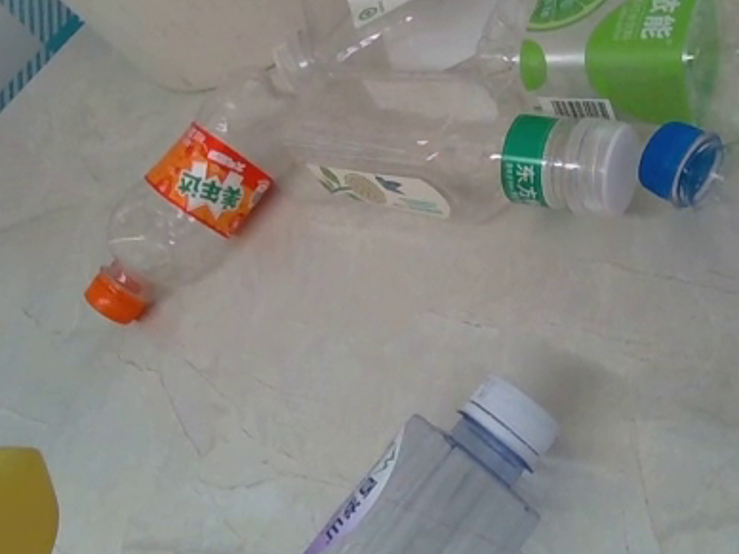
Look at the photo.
width of the white cap @ 517,421 less than 3 cm? Answer in JSON. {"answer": true}
Which way, right or left, should the white cap @ 517,421 be shifted to be centred horizontally in the image? Answer in JSON. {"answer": "left"}
